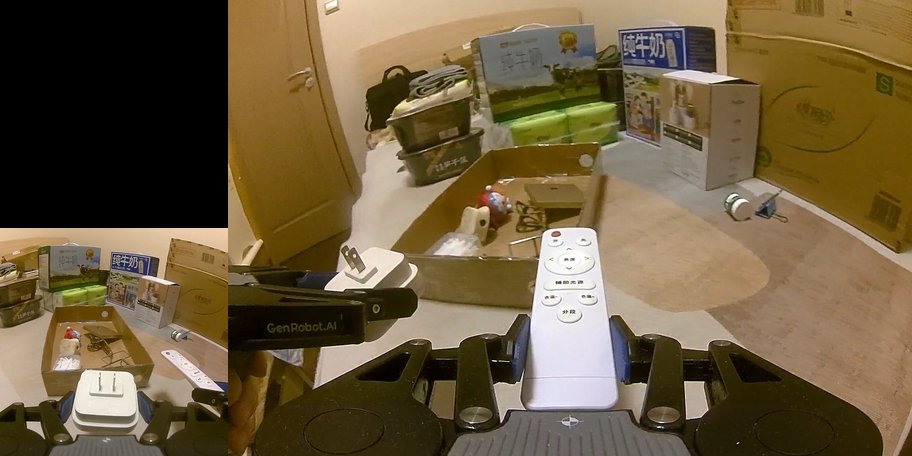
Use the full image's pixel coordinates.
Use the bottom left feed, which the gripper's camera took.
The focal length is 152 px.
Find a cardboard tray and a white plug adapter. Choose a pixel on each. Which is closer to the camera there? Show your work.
Cardboard tray: at (64, 382), depth: about 25.9 cm
White plug adapter: at (104, 397), depth: about 12.6 cm
Compare the depths: 12.6 < 25.9
Answer: white plug adapter
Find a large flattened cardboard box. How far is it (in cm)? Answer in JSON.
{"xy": [210, 289], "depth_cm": 45.5}
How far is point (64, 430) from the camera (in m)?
0.065
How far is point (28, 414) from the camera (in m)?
0.082
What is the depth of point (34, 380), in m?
0.304
